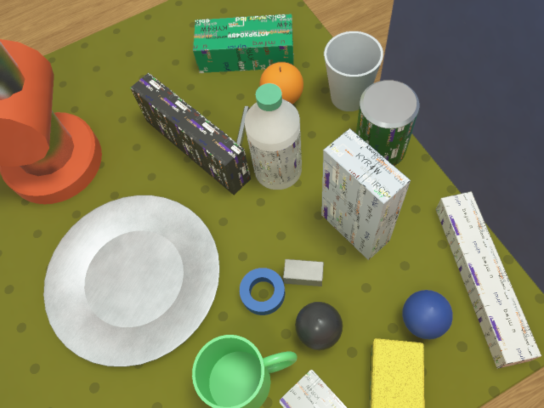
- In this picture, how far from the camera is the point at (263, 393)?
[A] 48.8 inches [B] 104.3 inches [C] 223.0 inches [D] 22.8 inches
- D
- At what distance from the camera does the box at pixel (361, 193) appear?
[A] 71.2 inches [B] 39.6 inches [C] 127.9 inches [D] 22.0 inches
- D
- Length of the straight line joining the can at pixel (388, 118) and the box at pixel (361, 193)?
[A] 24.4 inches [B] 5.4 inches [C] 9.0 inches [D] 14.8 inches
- B
